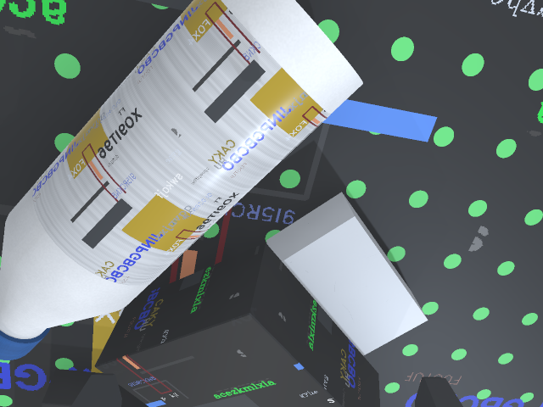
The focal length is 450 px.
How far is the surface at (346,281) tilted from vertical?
90 degrees

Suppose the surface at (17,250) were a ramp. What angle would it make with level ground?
41 degrees

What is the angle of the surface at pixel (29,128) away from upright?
90 degrees

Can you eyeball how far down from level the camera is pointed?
61 degrees

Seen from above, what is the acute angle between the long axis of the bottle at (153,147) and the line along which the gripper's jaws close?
45 degrees

